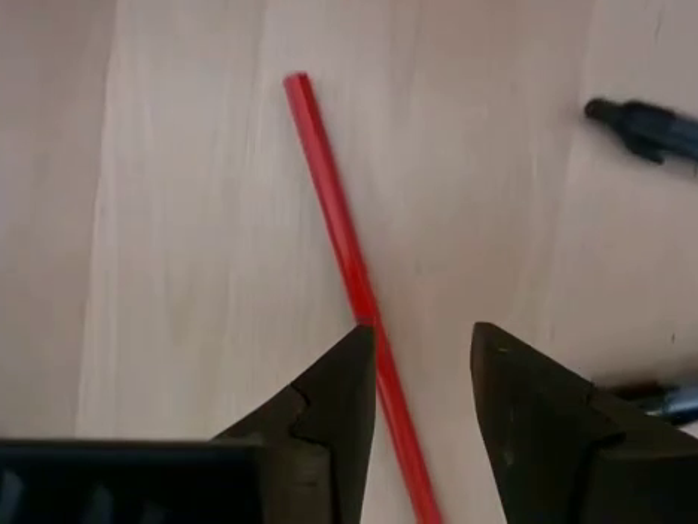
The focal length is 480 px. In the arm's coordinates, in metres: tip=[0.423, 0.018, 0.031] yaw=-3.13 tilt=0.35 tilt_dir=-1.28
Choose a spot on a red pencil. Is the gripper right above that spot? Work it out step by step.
Red pencil: at (302, 100)
Spot straight below the gripper: (414, 323)
Error right in the picture ≈ -0.032 m
Error up in the picture ≈ 0.064 m
Picture right, in the arm's axes = (cos(yaw), sin(yaw)) = (cos(-3.13), sin(-3.13)) = (-1.000, -0.012)
Picture up, in the arm's axes = (-sin(yaw), cos(yaw)) = (0.012, -1.000)
Move = error right × picture right + error up × picture up = -0.032 × (-1.000, -0.012) + 0.064 × (0.012, -1.000) = (0.033, -0.064) m
New position = tip + move = (0.423, 0.018) + (0.033, -0.064) = (0.456, -0.046) m
Distance to move = √(0.033² + (-0.064)²) = 0.072 m
Lined up (within 0.02 m)? 0.072 ≥ 0.02, so no
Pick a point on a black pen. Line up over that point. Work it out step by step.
Black pen: at (656, 130)
Spot straight below the gripper: (414, 323)
Error right in the picture ≈ 0.064 m
Error up in the picture ≈ 0.053 m
Picture right, in the arm's axes = (cos(yaw), sin(yaw)) = (cos(-3.13), sin(-3.13)) = (-1.000, -0.012)
Picture up, in the arm's axes = (-sin(yaw), cos(yaw)) = (0.012, -1.000)
Move = error right × picture right + error up × picture up = 0.064 × (-1.000, -0.012) + 0.053 × (0.012, -1.000) = (-0.063, -0.054) m
New position = tip + move = (0.423, 0.018) + (-0.063, -0.054) = (0.360, -0.036) m
Distance to move = √((-0.063)² + (-0.054)²) = 0.083 m
Lined up already (within 0.02 m)? 0.083 ≥ 0.02, so no
